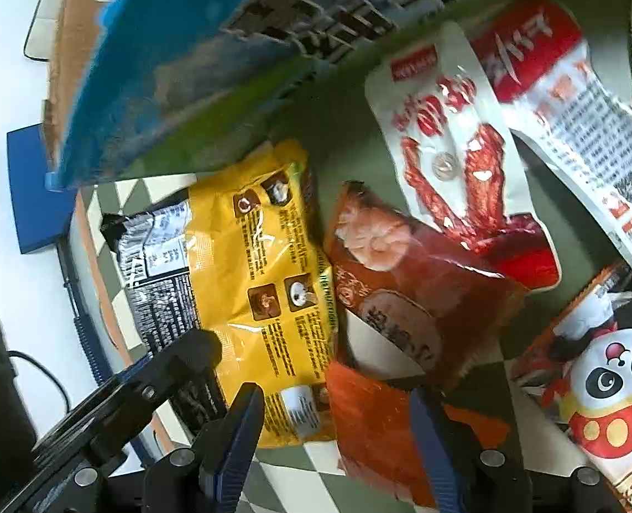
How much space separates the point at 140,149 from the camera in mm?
139

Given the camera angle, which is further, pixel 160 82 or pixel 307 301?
pixel 307 301

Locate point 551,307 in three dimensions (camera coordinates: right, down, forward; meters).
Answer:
(0.094, 0.017, 0.112)

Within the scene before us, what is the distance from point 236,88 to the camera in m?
0.13

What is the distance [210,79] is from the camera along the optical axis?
0.380ft

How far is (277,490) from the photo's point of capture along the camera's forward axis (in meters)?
0.26

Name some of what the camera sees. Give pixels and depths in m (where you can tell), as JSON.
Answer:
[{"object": "red-and-white crab stick pack", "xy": [454, 161], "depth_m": 0.125}, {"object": "orange packet", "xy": [382, 437]}, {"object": "panda snack bag", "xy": [626, 387]}, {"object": "brown-red snack bag", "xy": [410, 293], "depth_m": 0.137}]

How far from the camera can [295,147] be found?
16.8 centimetres

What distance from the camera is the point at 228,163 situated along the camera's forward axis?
0.681 ft

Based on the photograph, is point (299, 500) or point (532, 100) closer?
point (532, 100)

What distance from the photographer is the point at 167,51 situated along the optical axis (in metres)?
0.09

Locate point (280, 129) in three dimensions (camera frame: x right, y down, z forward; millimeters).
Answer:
(-20, -71, 181)

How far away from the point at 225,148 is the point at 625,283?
202 mm

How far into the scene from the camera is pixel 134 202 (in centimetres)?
31.3

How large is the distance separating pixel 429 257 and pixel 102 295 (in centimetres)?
50.0

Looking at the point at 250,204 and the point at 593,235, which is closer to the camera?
the point at 593,235

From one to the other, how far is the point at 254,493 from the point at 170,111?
0.35 m

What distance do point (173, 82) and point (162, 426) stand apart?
468mm
